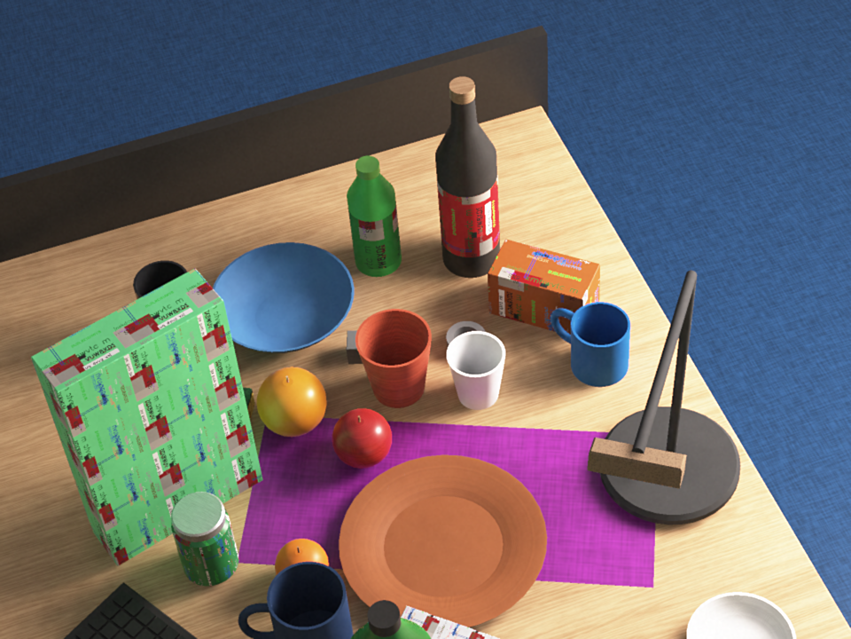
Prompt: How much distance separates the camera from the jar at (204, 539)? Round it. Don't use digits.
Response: Seven feet.

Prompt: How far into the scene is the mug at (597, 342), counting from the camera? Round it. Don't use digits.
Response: Seven feet.

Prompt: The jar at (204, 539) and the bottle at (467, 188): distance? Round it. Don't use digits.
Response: Two feet.

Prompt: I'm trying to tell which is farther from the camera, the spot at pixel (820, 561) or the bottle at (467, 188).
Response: The spot at pixel (820, 561).

